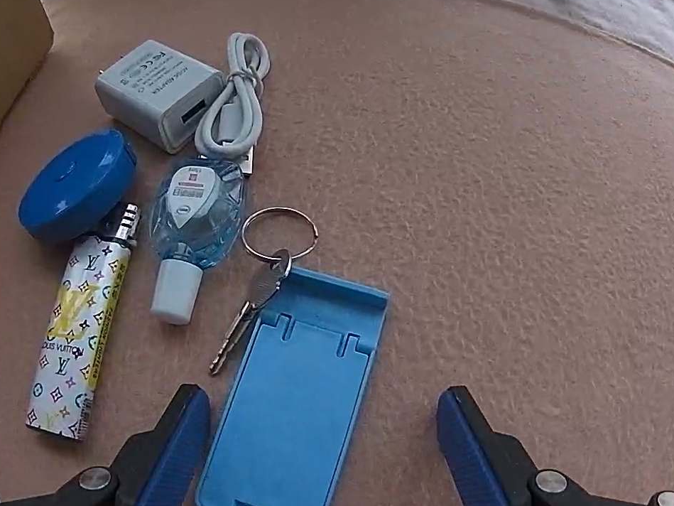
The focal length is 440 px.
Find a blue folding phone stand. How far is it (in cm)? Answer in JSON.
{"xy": [278, 450], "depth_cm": 11.4}
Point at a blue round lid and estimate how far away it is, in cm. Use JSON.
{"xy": [84, 181], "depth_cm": 12.9}
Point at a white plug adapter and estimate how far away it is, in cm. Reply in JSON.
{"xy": [155, 88], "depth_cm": 14.7}
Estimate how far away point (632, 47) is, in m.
0.216
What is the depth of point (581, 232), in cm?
14.9
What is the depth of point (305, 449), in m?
0.114
